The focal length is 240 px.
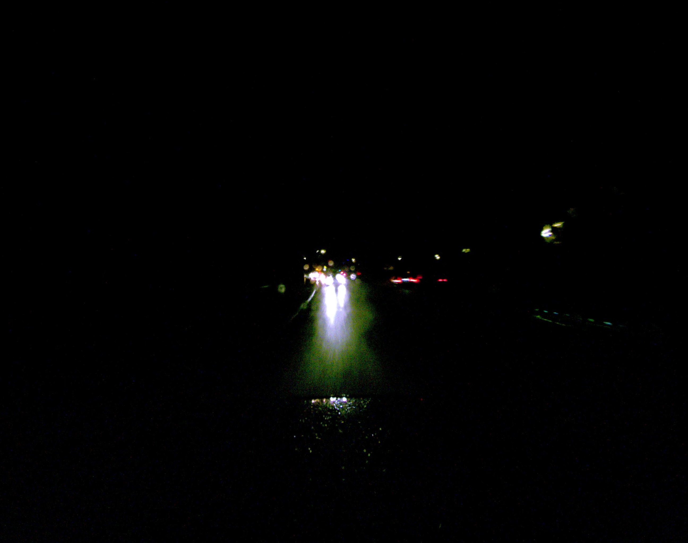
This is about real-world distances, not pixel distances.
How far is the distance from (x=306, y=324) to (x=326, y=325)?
73 centimetres

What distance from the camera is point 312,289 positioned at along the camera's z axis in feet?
72.2

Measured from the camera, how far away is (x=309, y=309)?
11121 mm

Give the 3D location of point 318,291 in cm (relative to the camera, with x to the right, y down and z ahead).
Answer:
(-230, 152, 2102)

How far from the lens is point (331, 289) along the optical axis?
2265 centimetres

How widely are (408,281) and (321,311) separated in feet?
31.3

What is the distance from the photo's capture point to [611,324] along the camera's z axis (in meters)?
6.78

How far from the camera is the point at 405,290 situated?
2017cm

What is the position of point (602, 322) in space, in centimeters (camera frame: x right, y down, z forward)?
(757, 142, 711)

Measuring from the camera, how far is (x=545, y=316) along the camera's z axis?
26.7 ft

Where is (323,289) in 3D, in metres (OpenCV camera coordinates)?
(-2.10, 1.48, 23.80)

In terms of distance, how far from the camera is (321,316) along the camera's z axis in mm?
9166

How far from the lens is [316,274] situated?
69957 mm

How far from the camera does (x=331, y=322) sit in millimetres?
8113
